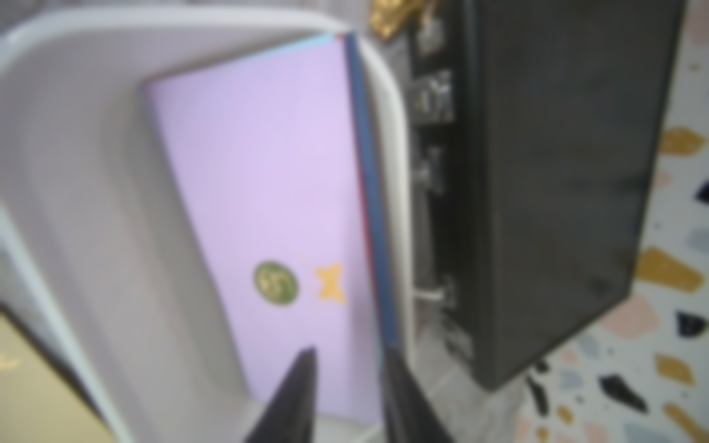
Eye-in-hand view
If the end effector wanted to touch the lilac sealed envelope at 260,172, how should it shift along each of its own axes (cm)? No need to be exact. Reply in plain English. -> 5 centimeters left, 5 centimeters up and 6 centimeters forward to reach the lilac sealed envelope at 260,172.
